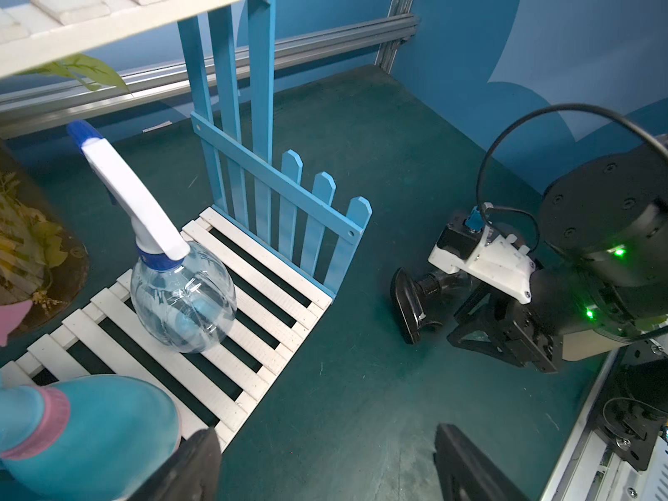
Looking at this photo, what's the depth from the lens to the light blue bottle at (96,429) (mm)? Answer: The camera sees the light blue bottle at (96,429) at a depth of 162 mm.
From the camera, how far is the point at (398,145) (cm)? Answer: The point at (398,145) sits 53.7 cm from the camera.
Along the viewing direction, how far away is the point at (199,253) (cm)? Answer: In camera coordinates, the point at (199,253) has a depth of 22.4 cm.
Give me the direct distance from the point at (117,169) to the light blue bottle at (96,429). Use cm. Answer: The straight-line distance between the point at (117,169) and the light blue bottle at (96,429) is 14.4 cm.
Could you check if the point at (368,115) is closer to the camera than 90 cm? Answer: Yes.
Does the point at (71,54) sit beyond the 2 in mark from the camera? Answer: Yes.
